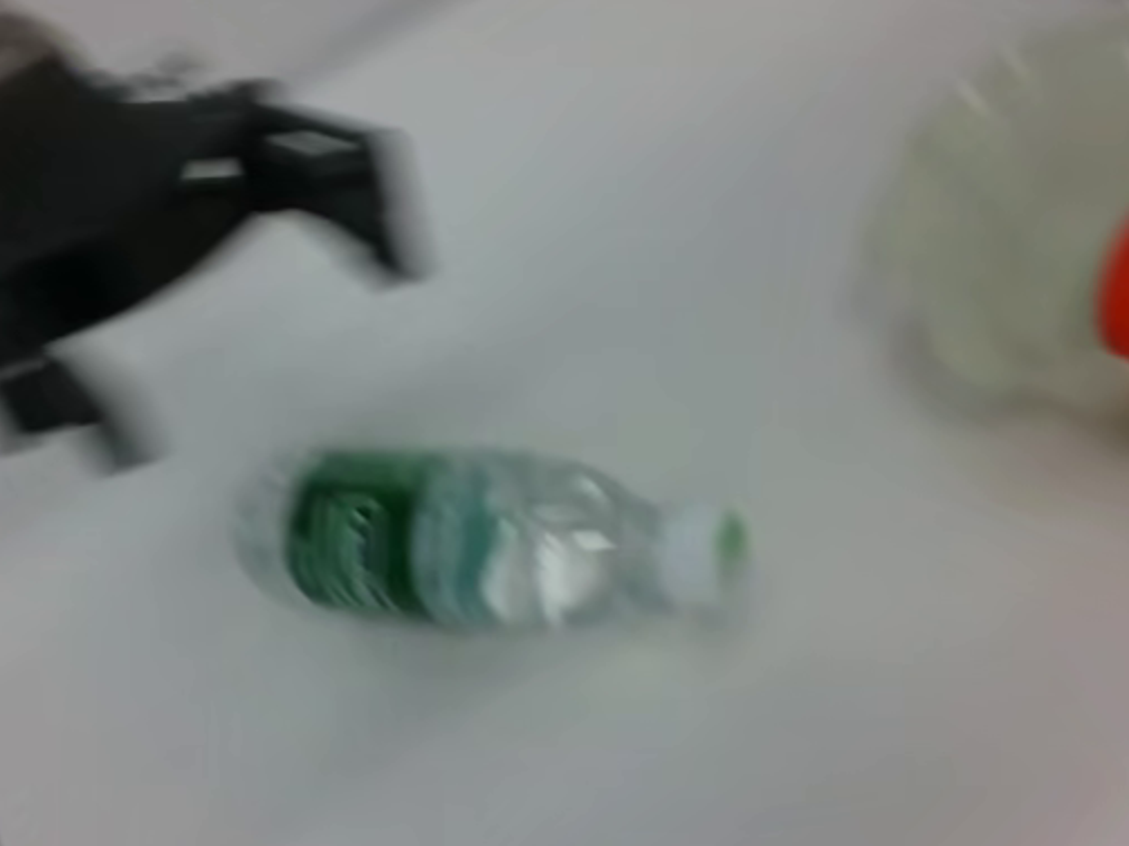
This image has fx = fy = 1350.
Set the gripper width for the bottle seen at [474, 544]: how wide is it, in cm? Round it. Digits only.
6

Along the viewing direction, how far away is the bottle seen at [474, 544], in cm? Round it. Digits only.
43

